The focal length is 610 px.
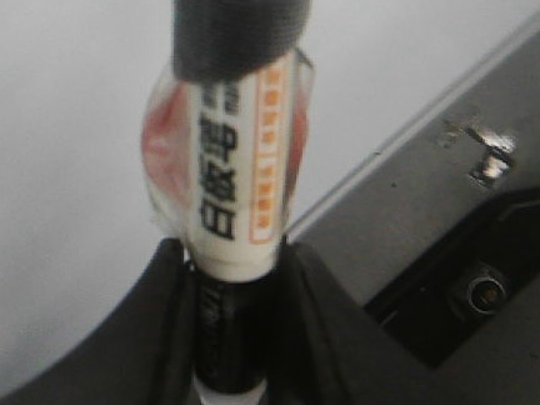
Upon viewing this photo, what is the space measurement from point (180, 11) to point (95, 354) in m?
0.043

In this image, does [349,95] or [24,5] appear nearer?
[24,5]

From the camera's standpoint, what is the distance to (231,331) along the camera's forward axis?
0.106m

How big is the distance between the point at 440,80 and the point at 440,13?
4.1 cm

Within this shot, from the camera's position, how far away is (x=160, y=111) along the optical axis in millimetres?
99

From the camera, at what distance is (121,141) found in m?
0.256

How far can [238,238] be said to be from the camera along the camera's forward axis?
93 mm

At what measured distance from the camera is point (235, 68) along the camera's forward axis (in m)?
0.076

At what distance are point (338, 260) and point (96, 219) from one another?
69.2 centimetres

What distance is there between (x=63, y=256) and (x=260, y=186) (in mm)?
210

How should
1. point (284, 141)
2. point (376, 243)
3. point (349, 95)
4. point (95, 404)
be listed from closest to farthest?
point (95, 404)
point (284, 141)
point (349, 95)
point (376, 243)

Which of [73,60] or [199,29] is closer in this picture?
[199,29]

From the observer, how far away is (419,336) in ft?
2.862

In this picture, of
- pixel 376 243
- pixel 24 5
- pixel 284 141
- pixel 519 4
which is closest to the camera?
pixel 284 141

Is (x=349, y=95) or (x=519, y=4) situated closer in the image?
(x=349, y=95)

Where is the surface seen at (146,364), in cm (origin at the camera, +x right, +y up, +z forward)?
(-1.4, -1.8, 7.2)

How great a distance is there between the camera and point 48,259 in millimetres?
273

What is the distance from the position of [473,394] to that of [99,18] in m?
0.681

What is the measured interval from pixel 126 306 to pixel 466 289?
860mm

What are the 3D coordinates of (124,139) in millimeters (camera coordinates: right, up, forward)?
(-61, 26, 256)

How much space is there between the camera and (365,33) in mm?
278

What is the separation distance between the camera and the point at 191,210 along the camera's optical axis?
9.5 cm

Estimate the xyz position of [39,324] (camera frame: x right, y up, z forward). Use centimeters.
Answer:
(-10.9, -5.7, 29.4)
